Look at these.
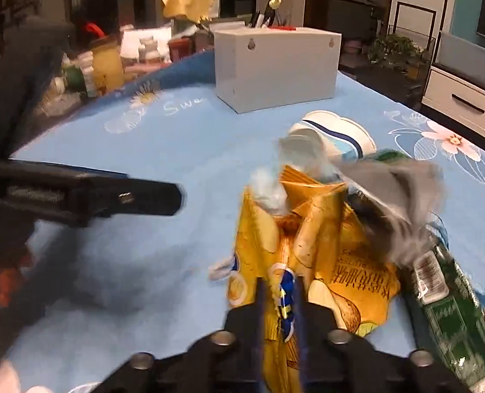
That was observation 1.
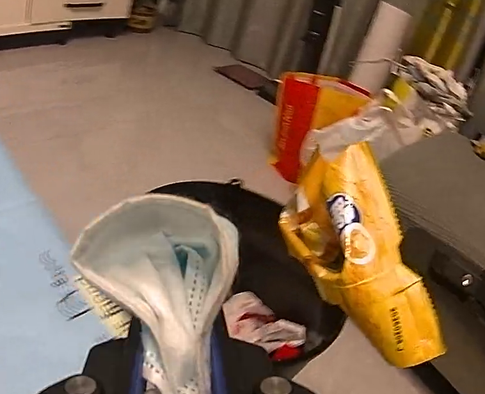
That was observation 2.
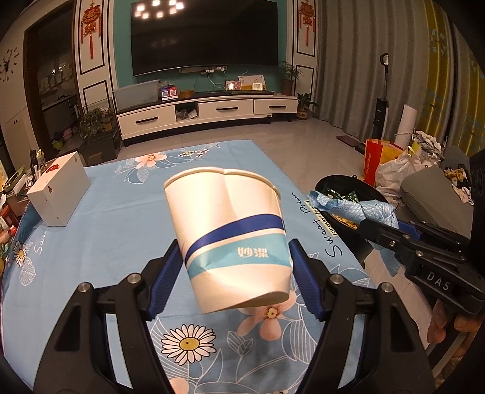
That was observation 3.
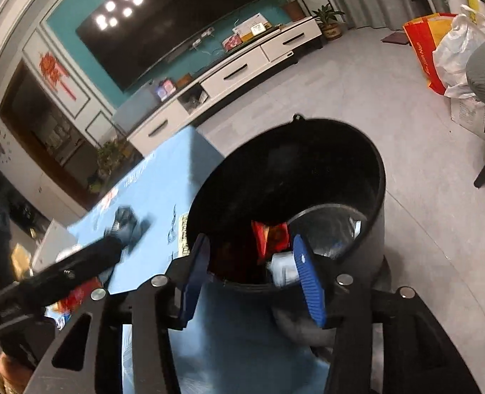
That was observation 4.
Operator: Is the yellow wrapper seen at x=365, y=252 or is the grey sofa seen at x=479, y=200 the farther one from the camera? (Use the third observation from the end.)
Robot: grey sofa
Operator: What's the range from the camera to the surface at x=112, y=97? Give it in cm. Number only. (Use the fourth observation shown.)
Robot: 171.3
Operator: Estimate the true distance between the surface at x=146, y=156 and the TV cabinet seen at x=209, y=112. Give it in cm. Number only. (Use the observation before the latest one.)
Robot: 140.5
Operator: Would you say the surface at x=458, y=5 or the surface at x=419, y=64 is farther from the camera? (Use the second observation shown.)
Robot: surface at x=458, y=5
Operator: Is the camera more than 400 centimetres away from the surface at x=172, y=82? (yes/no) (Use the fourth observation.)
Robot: no
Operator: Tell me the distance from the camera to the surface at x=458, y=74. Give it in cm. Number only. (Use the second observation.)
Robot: 151.7
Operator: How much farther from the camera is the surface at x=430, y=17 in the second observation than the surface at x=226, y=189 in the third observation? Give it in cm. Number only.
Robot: 142.0
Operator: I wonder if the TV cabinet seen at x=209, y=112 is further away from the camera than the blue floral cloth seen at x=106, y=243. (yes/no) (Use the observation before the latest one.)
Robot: yes
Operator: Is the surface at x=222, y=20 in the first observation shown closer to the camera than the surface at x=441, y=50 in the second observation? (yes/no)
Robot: yes
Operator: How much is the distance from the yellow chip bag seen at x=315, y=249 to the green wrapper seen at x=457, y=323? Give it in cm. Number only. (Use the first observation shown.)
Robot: 9.1
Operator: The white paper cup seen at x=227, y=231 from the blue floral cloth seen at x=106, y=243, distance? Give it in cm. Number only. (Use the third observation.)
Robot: 32.1
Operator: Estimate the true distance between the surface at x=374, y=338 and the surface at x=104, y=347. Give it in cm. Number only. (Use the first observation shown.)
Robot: 16.8
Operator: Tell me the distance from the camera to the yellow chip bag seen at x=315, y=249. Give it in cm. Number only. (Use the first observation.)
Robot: 12.4
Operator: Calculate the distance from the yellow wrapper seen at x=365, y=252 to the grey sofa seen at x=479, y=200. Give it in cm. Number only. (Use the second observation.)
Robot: 74.2
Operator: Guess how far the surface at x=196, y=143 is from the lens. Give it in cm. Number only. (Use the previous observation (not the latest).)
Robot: 162.3
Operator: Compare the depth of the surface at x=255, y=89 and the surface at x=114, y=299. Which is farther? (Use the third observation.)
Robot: surface at x=255, y=89
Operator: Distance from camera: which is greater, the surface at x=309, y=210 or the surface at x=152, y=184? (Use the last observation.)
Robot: surface at x=152, y=184
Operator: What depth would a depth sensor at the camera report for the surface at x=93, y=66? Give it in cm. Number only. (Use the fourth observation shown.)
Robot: 146.0
